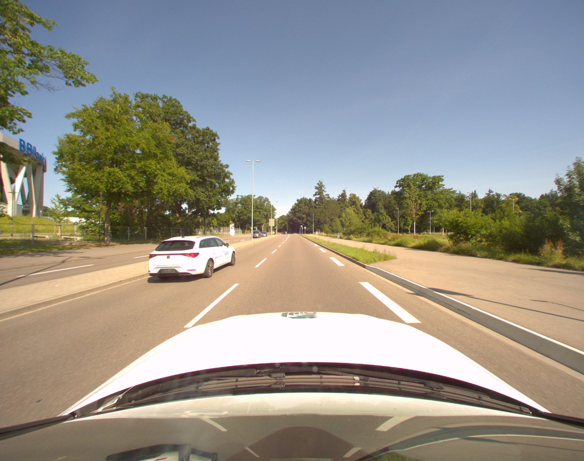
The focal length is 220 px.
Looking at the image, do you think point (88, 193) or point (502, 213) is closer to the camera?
point (88, 193)

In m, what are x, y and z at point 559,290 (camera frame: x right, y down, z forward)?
(5.92, 1.35, 4.91)

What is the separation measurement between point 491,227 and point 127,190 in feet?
96.0

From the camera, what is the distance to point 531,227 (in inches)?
416

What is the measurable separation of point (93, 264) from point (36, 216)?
71.4 metres

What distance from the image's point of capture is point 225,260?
907 cm

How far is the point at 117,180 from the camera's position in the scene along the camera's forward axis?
1955 centimetres

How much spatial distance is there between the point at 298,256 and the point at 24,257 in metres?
17.4

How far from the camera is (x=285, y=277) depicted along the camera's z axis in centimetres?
711

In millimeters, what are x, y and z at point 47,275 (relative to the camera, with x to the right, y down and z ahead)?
(-9912, 1842, 8725)

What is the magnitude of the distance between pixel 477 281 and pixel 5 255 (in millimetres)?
25482

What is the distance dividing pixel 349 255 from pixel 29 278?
13.3m

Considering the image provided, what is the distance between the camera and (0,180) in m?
66.5

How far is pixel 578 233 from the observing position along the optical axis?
9.07m

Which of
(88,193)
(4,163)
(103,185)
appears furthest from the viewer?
(88,193)

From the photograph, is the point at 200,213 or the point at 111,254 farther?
the point at 200,213

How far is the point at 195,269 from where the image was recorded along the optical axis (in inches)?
259

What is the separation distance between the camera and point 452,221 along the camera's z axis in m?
14.3

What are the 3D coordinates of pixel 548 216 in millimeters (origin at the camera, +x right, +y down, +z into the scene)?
(13555, -684, 11746)

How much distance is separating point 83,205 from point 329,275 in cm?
4274

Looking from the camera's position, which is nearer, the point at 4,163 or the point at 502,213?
the point at 4,163

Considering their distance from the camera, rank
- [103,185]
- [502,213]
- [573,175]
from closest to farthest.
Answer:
1. [573,175]
2. [103,185]
3. [502,213]

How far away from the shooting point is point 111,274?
791 centimetres
